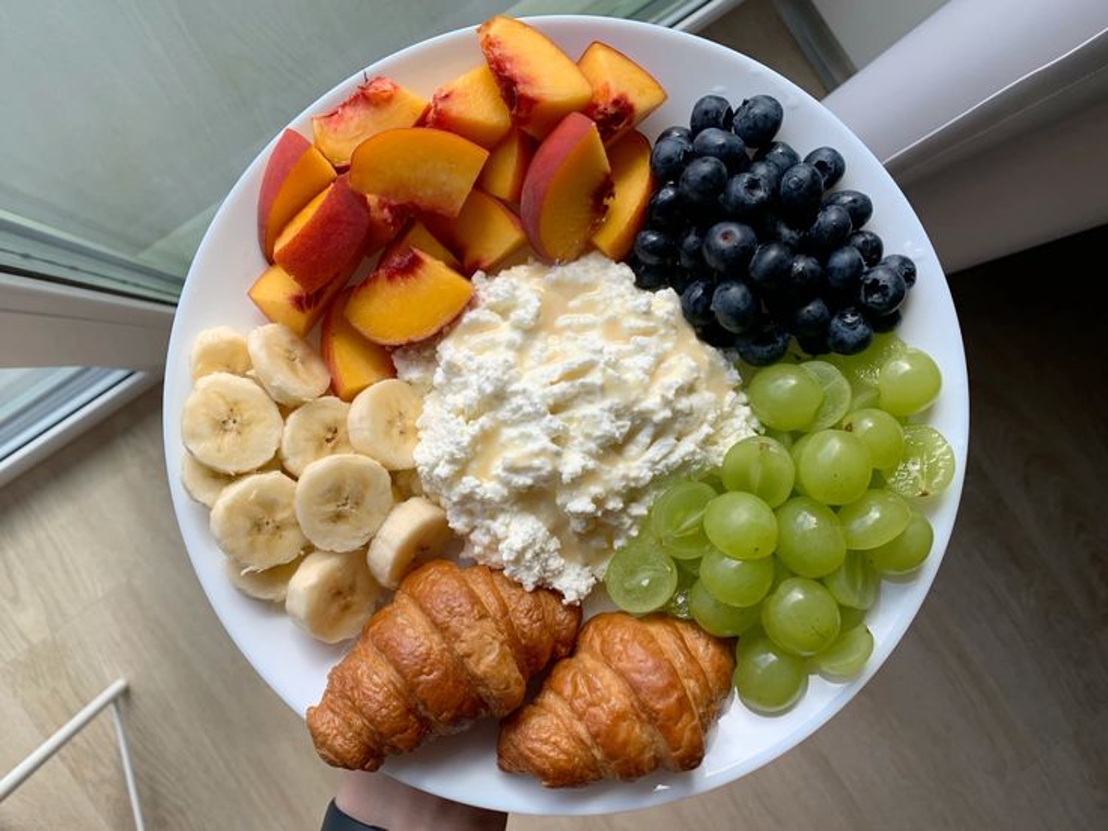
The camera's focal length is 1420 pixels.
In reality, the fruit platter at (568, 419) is 26.8 cm wide.
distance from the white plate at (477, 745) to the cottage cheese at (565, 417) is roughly 11.6 cm
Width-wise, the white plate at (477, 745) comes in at 27.0 cm.
